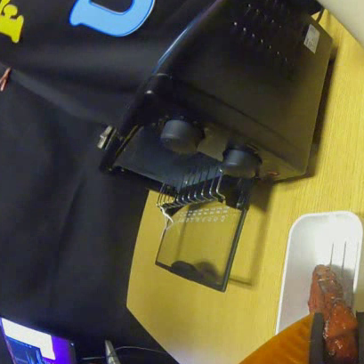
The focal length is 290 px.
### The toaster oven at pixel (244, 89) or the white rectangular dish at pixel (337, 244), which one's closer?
white rectangular dish

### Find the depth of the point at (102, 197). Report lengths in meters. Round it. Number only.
1.33

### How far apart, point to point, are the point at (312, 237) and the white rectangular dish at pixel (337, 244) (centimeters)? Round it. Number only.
2

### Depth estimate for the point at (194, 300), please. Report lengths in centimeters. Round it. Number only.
45

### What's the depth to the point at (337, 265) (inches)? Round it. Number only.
8

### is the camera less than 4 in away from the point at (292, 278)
No.

